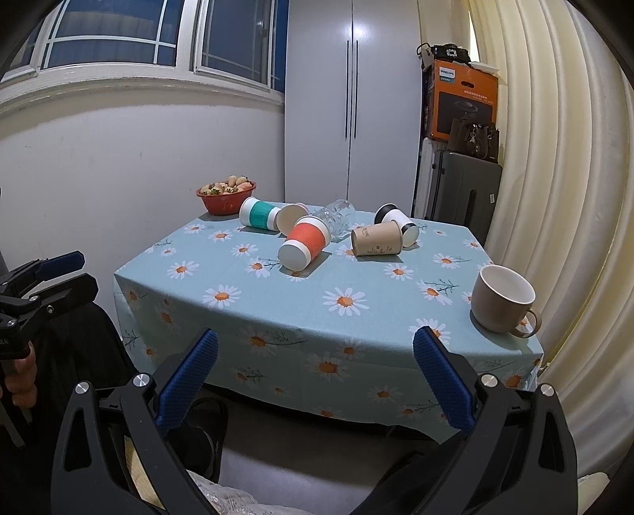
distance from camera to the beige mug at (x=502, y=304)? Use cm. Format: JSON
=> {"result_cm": 24.3}
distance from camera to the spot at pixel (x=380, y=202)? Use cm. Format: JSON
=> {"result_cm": 176.1}
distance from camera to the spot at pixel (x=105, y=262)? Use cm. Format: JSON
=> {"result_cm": 56.5}
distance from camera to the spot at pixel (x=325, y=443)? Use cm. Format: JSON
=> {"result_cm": 49.4}
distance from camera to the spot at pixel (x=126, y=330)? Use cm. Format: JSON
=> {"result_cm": 39.6}
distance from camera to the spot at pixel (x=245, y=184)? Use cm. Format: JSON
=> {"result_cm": 69.7}
